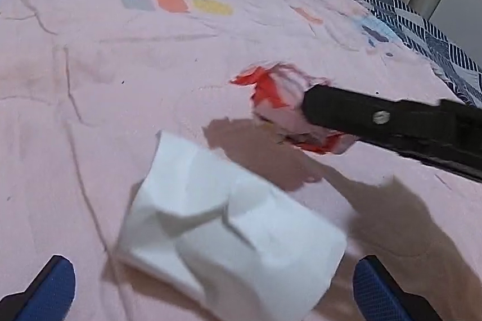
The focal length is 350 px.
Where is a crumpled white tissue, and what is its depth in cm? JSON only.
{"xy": [230, 241], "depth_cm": 10.7}
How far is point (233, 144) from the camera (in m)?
0.203
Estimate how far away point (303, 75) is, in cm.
16.5
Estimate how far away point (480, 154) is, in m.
0.085
